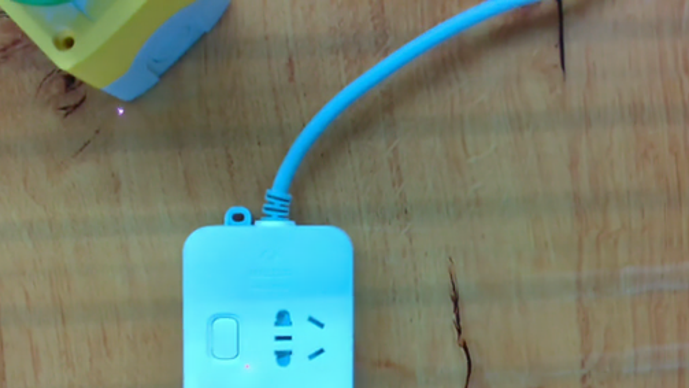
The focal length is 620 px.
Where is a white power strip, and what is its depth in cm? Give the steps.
Location: (269, 307)
Opposite edges: (184, 319), (352, 319)
Span in pixels = 352 − 184 = 168 px
True span ≈ 7.3 cm
Depth = focal length × true span ÷ span in pixels = 620 × 7.3 ÷ 168 = 26.9 cm
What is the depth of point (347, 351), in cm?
26.8
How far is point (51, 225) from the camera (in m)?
0.29
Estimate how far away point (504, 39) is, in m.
0.29
